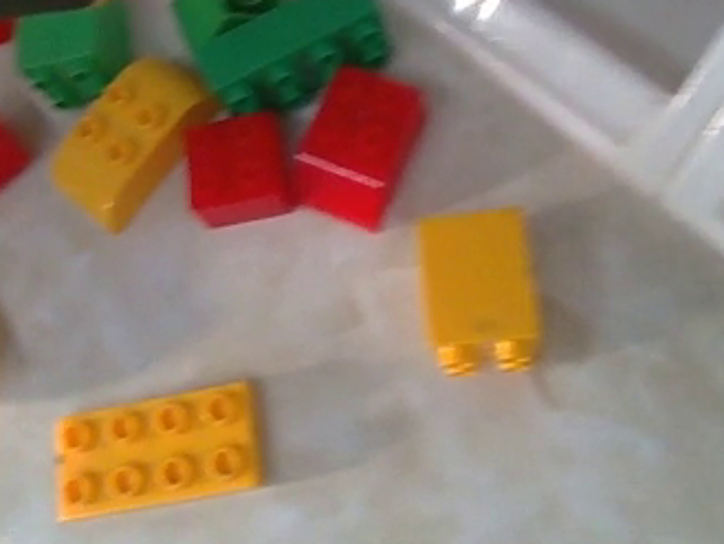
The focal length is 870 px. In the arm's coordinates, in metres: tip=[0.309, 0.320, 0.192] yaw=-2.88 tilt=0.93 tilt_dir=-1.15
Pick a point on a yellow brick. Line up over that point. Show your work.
Yellow brick: at (115, 157)
Where the gripper would land: (464, 533)
Offset right in the image ~ -0.110 m
Offset up in the image ~ 0.120 m
Image right, in the arm's axes = (cos(yaw), sin(yaw)) = (cos(-2.88), sin(-2.88)) = (-0.966, -0.259)
Image up, in the arm's axes = (-sin(yaw), cos(yaw)) = (0.259, -0.966)
Move = offset right * image right + offset up * image up = -0.110 * (-0.966, -0.259) + 0.120 * (0.259, -0.966) = (0.137, -0.087) m
Target = tip + move = (0.309, 0.320) + (0.137, -0.087) = (0.446, 0.233) m
Length of the move = sqrt(0.137**2 + (-0.087)**2) = 0.162 m
Already lined up (within 0.02 m)? 0.162 >= 0.02, so no
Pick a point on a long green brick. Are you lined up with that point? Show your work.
Long green brick: at (271, 62)
Where the gripper would land: (464, 533)
Offset right in the image ~ -0.051 m
Offset up in the image ~ 0.144 m
Image right, in the arm's axes = (cos(yaw), sin(yaw)) = (cos(-2.88), sin(-2.88)) = (-0.966, -0.259)
Image up, in the arm's axes = (-sin(yaw), cos(yaw)) = (0.259, -0.966)
Move = offset right * image right + offset up * image up = -0.051 * (-0.966, -0.259) + 0.144 * (0.259, -0.966) = (0.087, -0.126) m
Target = tip + move = (0.309, 0.320) + (0.087, -0.126) = (0.396, 0.194) m
Length of the move = sqrt(0.087**2 + (-0.126)**2) = 0.153 m
Lined up (within 0.02 m)? 0.153 >= 0.02, so no
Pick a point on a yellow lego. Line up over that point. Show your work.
Yellow lego: at (179, 448)
Where the gripper would land: (464, 533)
Offset right in the image ~ -0.084 m
Offset up in the image ~ 0.025 m
Image right, in the arm's axes = (cos(yaw), sin(yaw)) = (cos(-2.88), sin(-2.88)) = (-0.966, -0.259)
Image up, in the arm's axes = (-sin(yaw), cos(yaw)) = (0.259, -0.966)
Move = offset right * image right + offset up * image up = -0.084 * (-0.966, -0.259) + 0.025 * (0.259, -0.966) = (0.088, -0.002) m
Target = tip + move = (0.309, 0.320) + (0.088, -0.002) = (0.397, 0.318) m
Length of the move = sqrt(0.088**2 + (-0.002)**2) = 0.088 m
Already lined up (within 0.02 m)? 0.088 >= 0.02, so no
